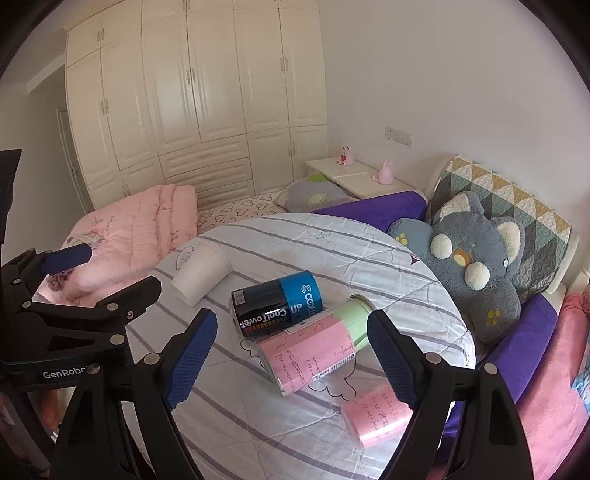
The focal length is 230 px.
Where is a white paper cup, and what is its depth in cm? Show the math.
Position in the image: (207, 265)
Endpoints: (187, 260), (214, 287)
Size in pixels = √((214 − 187)² + (287 − 260)²) = 38 px
Real size ≈ 6.0 cm
Distance from the camera = focal length × real size / size in pixels = 230 × 6.0 / 38 = 36.3 cm
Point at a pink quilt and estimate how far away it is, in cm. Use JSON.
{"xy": [134, 232], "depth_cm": 91.2}
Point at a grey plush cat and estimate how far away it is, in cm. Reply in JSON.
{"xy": [474, 254], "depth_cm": 58.4}
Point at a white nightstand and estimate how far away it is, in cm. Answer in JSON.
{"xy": [355, 179], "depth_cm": 140.3}
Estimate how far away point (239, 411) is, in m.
0.21
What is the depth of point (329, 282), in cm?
36.5
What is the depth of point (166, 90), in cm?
129.5
